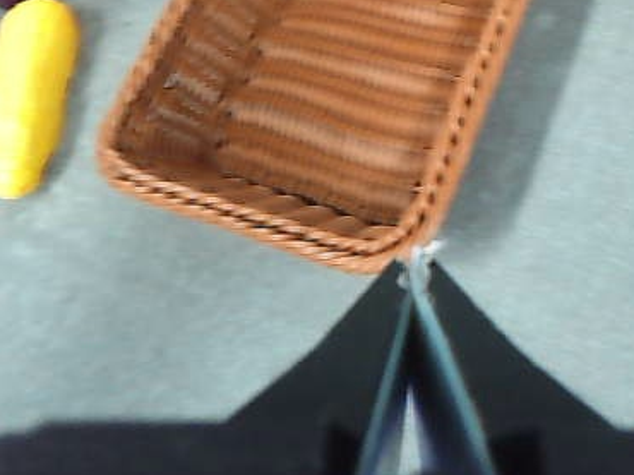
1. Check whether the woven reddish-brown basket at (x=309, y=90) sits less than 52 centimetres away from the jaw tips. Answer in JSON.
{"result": true}
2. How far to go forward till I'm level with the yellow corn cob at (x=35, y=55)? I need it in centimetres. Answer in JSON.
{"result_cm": 35.0}
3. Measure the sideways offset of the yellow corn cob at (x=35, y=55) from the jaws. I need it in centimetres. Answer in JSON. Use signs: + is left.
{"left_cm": 24.0}
